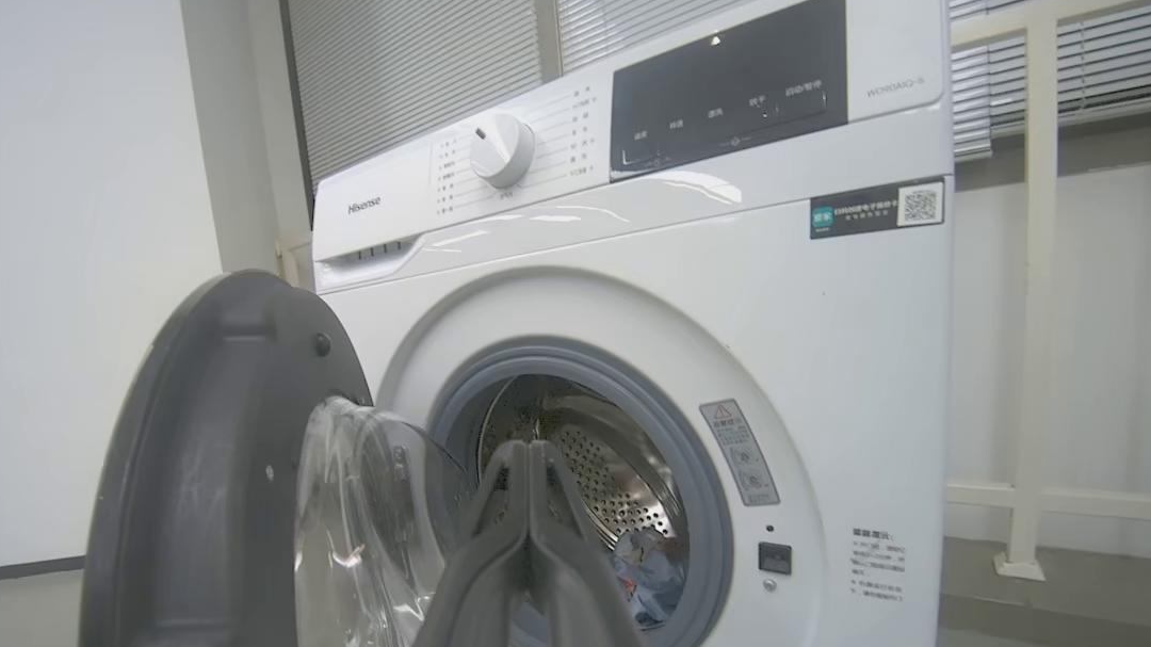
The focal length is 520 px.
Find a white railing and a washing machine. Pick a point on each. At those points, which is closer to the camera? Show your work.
White railing: pixel (1026, 496), depth ≈ 85.6 cm
Washing machine: pixel (633, 267), depth ≈ 37.6 cm
Depths: 37.6 < 85.6
Answer: washing machine
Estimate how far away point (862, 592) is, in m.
0.326
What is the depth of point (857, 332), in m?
0.304
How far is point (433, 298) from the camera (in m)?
0.482
